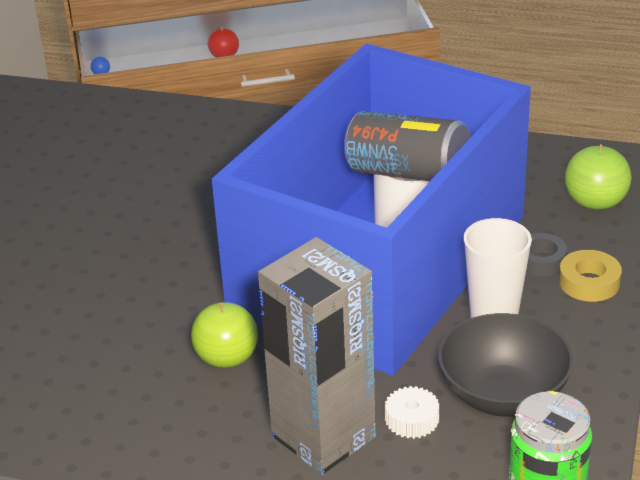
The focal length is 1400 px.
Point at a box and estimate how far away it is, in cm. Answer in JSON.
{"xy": [319, 353], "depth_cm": 119.2}
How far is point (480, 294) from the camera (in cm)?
138.1
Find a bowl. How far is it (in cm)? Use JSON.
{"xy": [504, 361], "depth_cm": 137.9}
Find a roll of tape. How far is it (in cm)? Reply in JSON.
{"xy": [587, 284], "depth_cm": 145.0}
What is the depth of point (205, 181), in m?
1.661
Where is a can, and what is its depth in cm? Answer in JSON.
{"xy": [402, 144], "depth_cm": 144.6}
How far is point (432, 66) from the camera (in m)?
1.518
